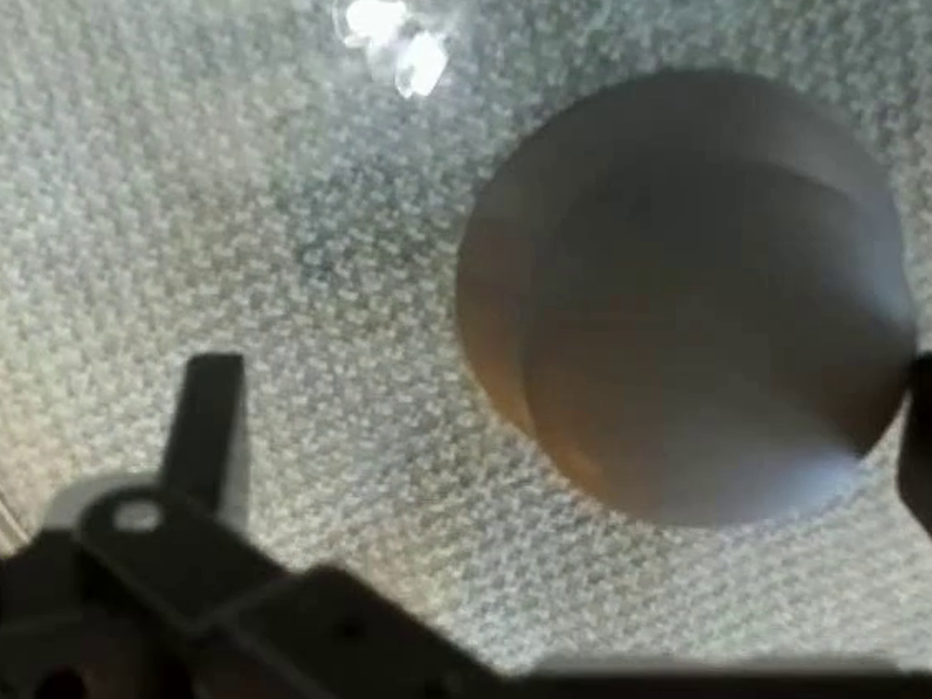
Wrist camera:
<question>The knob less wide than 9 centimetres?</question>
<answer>yes</answer>
